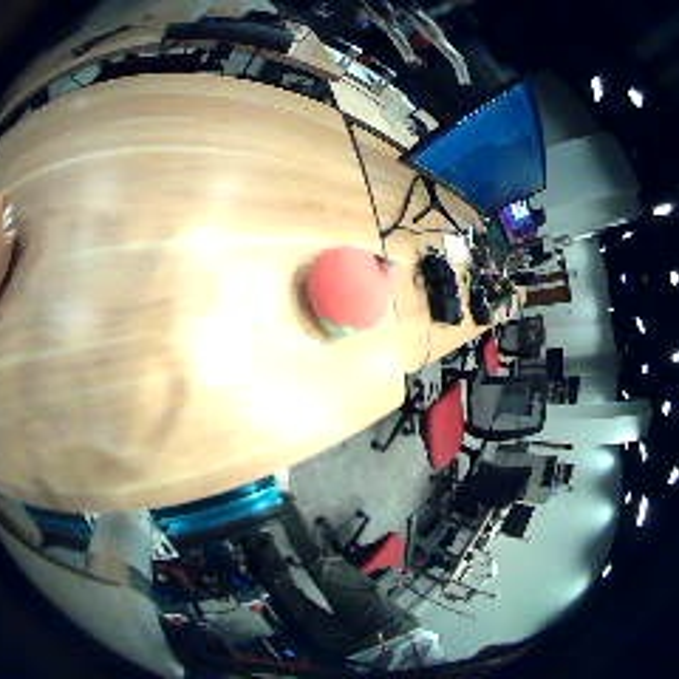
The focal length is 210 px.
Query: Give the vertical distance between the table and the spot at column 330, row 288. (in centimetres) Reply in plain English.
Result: It's 7 centimeters up.
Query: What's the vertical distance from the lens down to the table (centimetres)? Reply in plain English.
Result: The camera is at 27 centimeters.
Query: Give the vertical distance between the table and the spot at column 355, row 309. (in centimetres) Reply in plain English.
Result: Its height is 8 centimeters.
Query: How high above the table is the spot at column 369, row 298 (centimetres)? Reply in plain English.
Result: It's 9 centimeters up.
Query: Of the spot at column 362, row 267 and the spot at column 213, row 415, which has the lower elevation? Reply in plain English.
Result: The spot at column 213, row 415 is lower.
